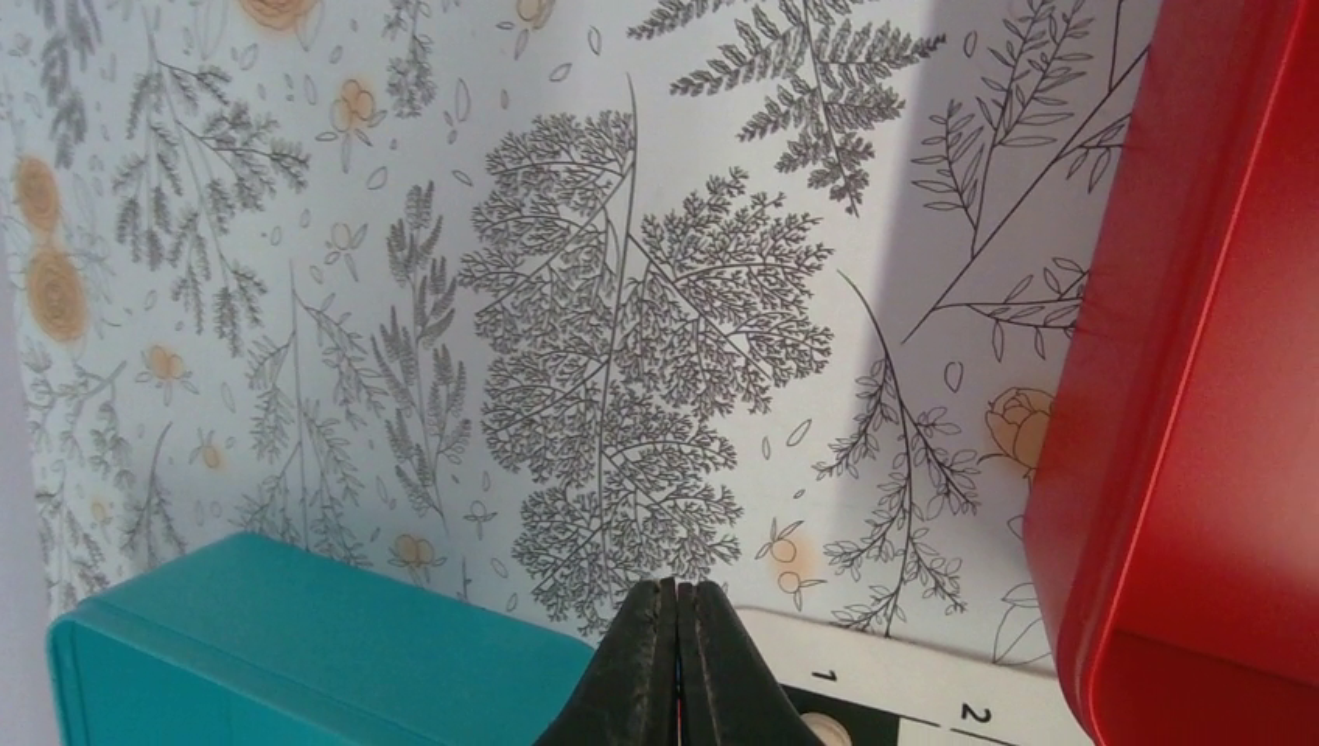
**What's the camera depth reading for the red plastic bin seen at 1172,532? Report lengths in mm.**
141

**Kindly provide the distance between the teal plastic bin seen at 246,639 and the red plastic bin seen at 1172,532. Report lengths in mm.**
247

